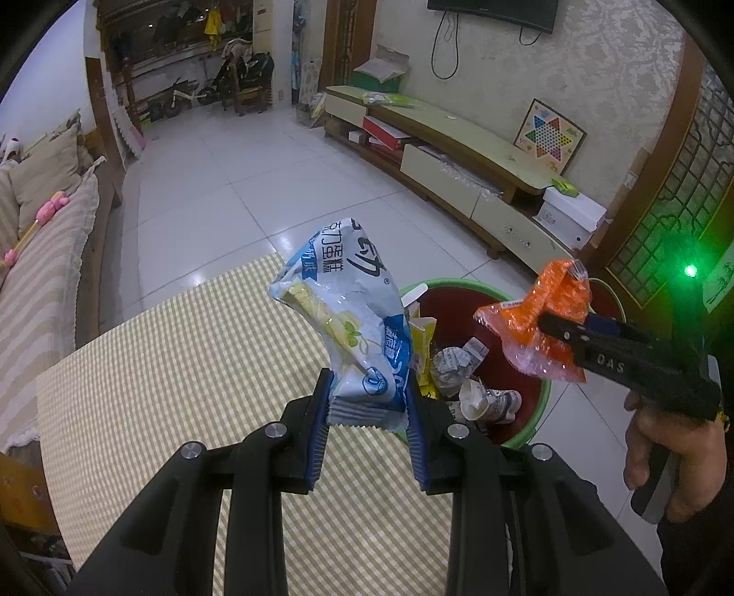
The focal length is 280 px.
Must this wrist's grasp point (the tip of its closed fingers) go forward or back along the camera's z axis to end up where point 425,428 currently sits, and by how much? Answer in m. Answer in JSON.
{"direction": "back", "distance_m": 0.049}

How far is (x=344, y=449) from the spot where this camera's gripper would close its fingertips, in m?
0.173

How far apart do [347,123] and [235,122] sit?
1398 millimetres

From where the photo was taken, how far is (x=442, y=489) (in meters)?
0.065

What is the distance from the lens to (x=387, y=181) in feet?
4.700

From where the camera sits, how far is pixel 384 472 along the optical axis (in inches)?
9.91

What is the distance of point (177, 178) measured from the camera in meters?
1.382

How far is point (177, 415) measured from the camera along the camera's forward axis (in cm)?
25.3

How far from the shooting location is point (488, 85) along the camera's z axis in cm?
100.9

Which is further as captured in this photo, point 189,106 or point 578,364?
point 189,106

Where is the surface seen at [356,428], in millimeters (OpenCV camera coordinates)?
(-12, 125, 277)

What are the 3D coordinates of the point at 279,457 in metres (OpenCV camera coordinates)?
(-0.025, 0.043, 0.070)

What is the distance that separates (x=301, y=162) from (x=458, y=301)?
1.519m

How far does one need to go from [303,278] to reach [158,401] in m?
0.299

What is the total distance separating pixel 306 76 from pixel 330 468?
3140 mm

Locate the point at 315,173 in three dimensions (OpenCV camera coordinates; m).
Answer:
(-0.292, -0.755, 1.429)

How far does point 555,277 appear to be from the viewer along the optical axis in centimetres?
20.1

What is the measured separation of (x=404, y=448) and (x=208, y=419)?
0.216 metres

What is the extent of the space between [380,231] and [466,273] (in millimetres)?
396

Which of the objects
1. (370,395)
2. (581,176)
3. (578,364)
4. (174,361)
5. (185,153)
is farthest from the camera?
(185,153)

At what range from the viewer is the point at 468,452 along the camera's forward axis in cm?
6.8

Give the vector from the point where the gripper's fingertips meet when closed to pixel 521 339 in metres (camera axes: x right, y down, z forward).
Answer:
(0.127, -0.010, 0.076)

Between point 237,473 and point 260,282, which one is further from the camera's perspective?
point 260,282

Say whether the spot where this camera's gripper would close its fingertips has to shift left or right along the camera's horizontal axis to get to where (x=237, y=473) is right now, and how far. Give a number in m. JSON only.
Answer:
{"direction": "left", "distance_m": 0.034}

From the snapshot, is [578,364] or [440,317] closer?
[578,364]

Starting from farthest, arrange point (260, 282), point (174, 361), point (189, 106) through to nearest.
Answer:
1. point (189, 106)
2. point (260, 282)
3. point (174, 361)

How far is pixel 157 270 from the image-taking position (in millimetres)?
932
